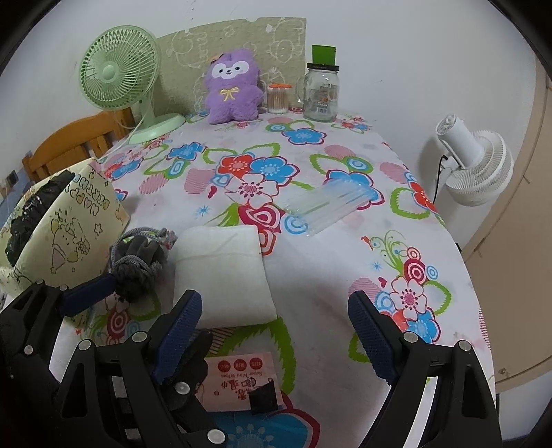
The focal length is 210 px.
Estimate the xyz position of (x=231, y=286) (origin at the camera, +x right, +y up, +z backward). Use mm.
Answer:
(-31, -36, -146)

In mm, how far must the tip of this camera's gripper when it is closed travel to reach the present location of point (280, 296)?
35

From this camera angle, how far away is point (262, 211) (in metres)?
0.23

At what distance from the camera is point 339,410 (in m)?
0.10

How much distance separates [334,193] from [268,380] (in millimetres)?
210

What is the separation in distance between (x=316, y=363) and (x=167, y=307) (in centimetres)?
12.5

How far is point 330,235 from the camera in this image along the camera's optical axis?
203mm

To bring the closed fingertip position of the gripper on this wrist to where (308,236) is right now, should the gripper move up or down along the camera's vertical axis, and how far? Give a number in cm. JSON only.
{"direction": "up", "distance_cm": 3.6}

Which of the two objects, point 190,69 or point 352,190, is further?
point 190,69

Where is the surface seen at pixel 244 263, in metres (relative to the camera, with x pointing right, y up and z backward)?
(-0.023, -0.021, -0.161)

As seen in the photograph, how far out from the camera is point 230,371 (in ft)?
0.38

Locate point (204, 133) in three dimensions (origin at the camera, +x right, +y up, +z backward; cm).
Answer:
(-15.0, 22.1, -40.1)

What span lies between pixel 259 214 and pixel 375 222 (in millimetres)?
127

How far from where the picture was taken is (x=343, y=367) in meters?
0.12

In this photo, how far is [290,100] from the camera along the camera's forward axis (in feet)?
1.58

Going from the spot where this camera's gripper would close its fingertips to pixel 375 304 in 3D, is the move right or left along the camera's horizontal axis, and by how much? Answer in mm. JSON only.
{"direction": "right", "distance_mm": 81}

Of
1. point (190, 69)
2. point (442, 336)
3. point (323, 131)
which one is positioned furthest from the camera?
point (190, 69)

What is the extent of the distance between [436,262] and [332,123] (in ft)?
1.25

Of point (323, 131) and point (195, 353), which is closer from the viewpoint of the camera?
point (195, 353)

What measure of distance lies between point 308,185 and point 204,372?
228mm

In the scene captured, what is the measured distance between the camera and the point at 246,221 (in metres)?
0.22

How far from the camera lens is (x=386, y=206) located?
231mm

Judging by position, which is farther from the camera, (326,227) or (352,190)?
(352,190)

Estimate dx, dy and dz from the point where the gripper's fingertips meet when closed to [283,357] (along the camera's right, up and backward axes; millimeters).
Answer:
(5, -47, -1)

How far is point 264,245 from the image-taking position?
0.641 ft

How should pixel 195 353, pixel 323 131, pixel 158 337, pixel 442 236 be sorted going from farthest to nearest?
pixel 323 131
pixel 442 236
pixel 195 353
pixel 158 337

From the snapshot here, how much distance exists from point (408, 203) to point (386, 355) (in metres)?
0.23
